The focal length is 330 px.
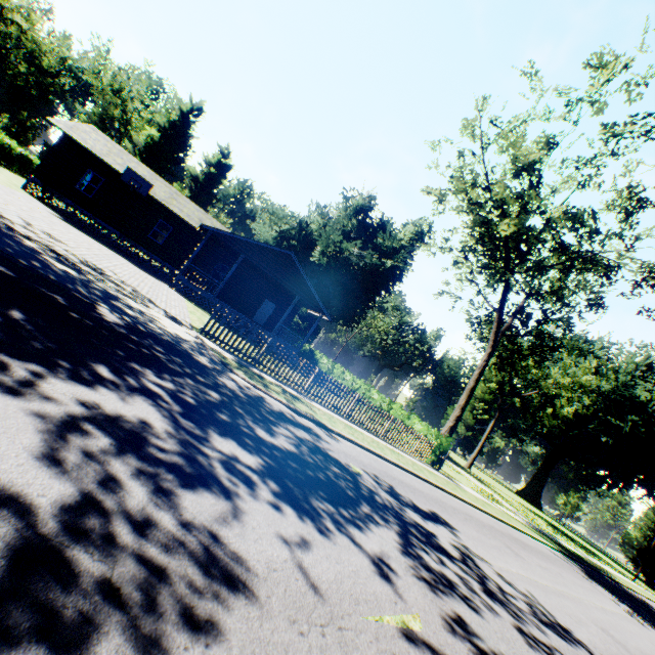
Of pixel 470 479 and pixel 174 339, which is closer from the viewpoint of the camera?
pixel 174 339

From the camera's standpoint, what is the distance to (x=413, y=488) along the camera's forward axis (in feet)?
33.1

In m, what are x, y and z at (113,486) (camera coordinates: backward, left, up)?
(-2.70, 1.77, -1.31)

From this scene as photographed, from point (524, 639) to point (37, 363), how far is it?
7576 mm

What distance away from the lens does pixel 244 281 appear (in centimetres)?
2767

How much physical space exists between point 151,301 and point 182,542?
36.9 feet

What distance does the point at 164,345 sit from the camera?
295 inches

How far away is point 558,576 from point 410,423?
923cm

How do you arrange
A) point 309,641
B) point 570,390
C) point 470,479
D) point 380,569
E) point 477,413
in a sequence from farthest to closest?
point 477,413 → point 570,390 → point 470,479 → point 380,569 → point 309,641

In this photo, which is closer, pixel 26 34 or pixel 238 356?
pixel 238 356

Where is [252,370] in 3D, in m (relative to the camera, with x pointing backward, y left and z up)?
(-10.99, 2.52, -1.46)

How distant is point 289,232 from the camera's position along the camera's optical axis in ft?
136

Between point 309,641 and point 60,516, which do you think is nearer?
point 60,516

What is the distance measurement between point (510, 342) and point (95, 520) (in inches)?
991

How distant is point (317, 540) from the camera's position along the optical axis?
388 cm

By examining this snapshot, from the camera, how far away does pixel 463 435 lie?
67.3 metres

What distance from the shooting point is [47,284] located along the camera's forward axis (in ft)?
21.1

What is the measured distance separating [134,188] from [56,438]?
24.1m

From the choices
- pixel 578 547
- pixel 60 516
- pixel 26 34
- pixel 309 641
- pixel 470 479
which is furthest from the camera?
pixel 26 34

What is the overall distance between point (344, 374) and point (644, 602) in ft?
84.2

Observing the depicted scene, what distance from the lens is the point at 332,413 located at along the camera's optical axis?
13.2 metres

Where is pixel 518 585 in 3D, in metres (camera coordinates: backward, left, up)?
(-7.26, -4.23, -5.73)

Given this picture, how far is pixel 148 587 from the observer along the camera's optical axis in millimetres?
2107
